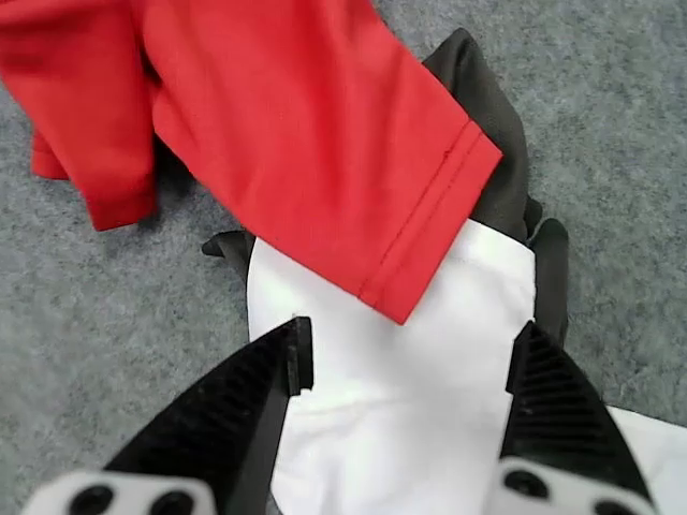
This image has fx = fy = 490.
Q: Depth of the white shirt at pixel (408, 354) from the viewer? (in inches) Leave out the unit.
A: 9.1
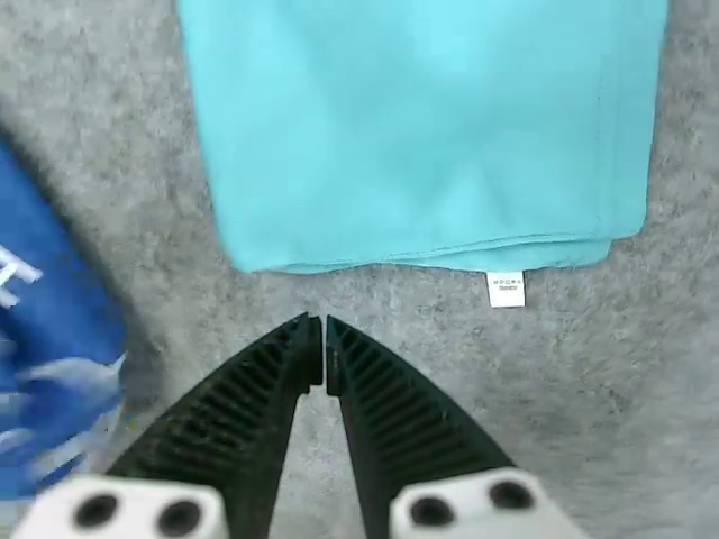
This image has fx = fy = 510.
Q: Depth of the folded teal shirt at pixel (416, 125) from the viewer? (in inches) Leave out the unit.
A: 7.5
